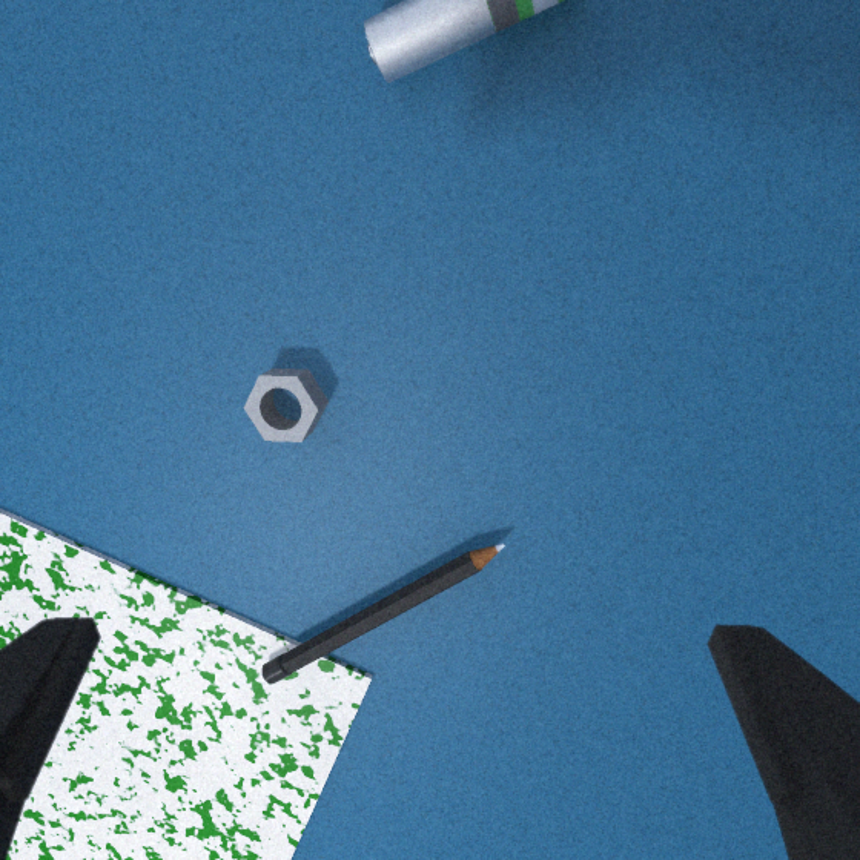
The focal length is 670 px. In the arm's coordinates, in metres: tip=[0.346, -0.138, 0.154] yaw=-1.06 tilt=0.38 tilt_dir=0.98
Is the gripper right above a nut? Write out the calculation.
Nut: at (269, 412)
Where the gripper would land: (477, 424)
Gap right in the image: about -0.061 m
Gap up in the image: about 0.001 m
Image right, in the arm's axes = (cos(yaw), sin(yaw)) = (cos(-1.06), sin(-1.06)) = (0.489, -0.872)
Image up, in the arm's axes = (-sin(yaw), cos(yaw)) = (0.872, 0.489)
Move = gap right * image right + gap up * image up = -0.061 * (0.489, -0.872) + 0.001 * (0.872, 0.489) = (-0.029, 0.054) m
Target = tip + move = (0.346, -0.138) + (-0.029, 0.054) = (0.317, -0.084) m
Length of the move = sqrt((-0.029)^2 + 0.054^2) = 0.061 m
Lined up (within 0.02 m)? 0.061 >= 0.02, so no
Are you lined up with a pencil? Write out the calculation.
Pencil: at (380, 613)
Where the gripper would land: (477, 424)
Gap right in the image: about -0.027 m
Gap up in the image: about -0.060 m
Image right, in the arm's axes = (cos(yaw), sin(yaw)) = (cos(-1.06), sin(-1.06)) = (0.489, -0.872)
Image up, in the arm's axes = (-sin(yaw), cos(yaw)) = (0.872, 0.489)
Move = gap right * image right + gap up * image up = -0.027 * (0.489, -0.872) + (-0.060) * (0.872, 0.489) = (-0.066, -0.006) m
Target = tip + move = (0.346, -0.138) + (-0.066, -0.006) = (0.280, -0.144) m
Length of the move = sqrt((-0.066)^2 + (-0.006)^2) = 0.066 m
Lined up (within 0.02 m)? 0.066 >= 0.02, so no
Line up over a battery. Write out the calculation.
Battery: at (438, 29)
Where the gripper would land: (477, 424)
Gap right in the image: about -0.012 m
Gap up in the image: about 0.097 m
Image right, in the arm's axes = (cos(yaw), sin(yaw)) = (cos(-1.06), sin(-1.06)) = (0.489, -0.872)
Image up, in the arm's axes = (-sin(yaw), cos(yaw)) = (0.872, 0.489)
Move = gap right * image right + gap up * image up = -0.012 * (0.489, -0.872) + 0.097 * (0.872, 0.489) = (0.079, 0.058) m
Target = tip + move = (0.346, -0.138) + (0.079, 0.058) = (0.425, -0.080) m
Length of the move = sqrt(0.079^2 + 0.058^2) = 0.098 m
Lined up to begin with (within 0.02 m)? 0.098 >= 0.02, so no
